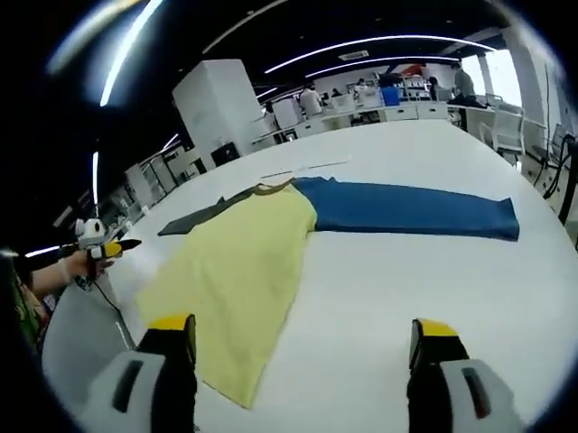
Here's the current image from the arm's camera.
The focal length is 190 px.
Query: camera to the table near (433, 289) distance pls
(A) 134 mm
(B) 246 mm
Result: A
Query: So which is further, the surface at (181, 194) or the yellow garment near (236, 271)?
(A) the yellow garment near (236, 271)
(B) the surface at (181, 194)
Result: B
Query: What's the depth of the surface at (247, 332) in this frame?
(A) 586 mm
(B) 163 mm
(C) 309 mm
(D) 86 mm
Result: B
